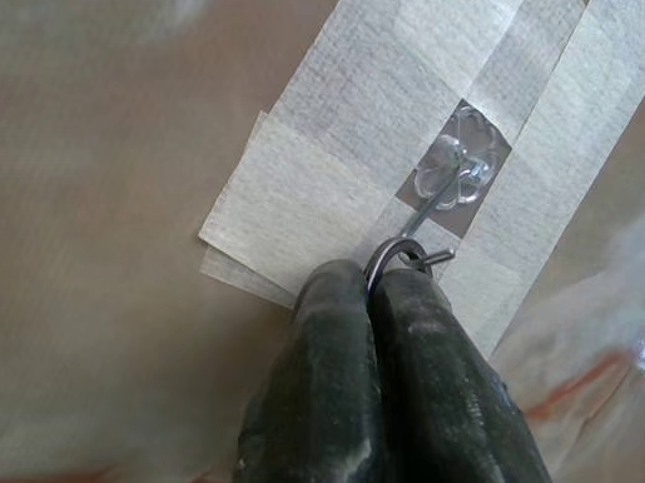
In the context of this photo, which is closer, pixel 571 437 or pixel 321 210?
pixel 321 210

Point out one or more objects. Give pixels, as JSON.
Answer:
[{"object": "thin metal key ring", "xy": [397, 248]}]

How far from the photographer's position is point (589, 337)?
0.164m

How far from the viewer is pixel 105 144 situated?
83 millimetres

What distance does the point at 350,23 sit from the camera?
0.317 feet

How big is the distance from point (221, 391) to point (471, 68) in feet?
0.290

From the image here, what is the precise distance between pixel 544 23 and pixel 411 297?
0.074 m

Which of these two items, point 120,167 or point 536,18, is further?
point 536,18

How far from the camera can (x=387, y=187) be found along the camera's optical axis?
11.1 cm

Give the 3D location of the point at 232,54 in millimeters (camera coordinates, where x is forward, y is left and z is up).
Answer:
(89, 16, 33)

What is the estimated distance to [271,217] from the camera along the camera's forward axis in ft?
0.330

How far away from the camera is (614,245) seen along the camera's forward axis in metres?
0.153

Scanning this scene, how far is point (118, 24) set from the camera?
80mm

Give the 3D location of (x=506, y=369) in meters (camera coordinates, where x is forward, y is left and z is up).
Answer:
(0.149, -0.055, -0.038)

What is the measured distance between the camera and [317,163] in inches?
4.00

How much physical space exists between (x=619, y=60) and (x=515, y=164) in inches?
1.54

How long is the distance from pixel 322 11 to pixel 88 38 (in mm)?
41

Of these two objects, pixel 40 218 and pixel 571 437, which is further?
pixel 571 437
